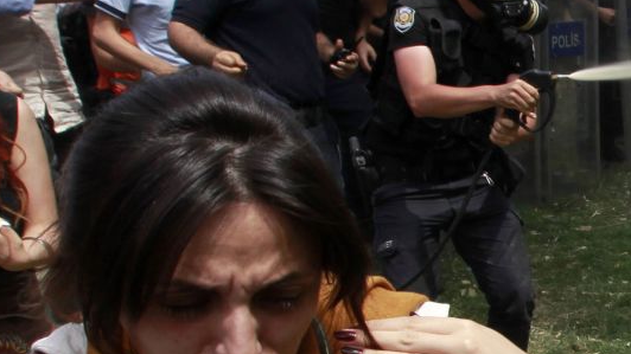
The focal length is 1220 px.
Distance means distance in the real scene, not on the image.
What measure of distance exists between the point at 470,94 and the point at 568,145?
5.00 meters

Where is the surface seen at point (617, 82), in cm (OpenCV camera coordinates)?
(253, -80, 1010)

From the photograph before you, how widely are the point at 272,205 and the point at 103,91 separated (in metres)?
4.43

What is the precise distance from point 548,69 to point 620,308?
109 inches

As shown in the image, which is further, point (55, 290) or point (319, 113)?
point (319, 113)

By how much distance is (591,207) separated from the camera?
342 inches

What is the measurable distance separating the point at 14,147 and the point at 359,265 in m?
1.79

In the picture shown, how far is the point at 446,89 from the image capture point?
4296 millimetres

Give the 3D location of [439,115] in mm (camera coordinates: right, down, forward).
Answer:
(437, -219, 4316)

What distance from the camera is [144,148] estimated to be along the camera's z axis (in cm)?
140

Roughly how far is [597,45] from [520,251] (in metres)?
5.24

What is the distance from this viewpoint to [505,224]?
4510 millimetres

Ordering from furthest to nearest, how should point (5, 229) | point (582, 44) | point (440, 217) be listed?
point (582, 44) → point (440, 217) → point (5, 229)

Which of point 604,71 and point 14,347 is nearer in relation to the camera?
point 14,347

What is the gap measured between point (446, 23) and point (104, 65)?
5.56ft

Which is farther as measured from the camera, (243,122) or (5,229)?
(5,229)

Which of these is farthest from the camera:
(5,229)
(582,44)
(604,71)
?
(582,44)

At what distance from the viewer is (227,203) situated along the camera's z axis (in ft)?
4.51

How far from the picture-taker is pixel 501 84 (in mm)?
4527

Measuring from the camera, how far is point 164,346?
1403 millimetres

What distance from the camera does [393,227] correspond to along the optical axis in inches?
175

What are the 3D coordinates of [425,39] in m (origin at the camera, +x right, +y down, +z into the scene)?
(0.40, -0.50, 4.42)

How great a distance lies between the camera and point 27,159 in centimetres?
311
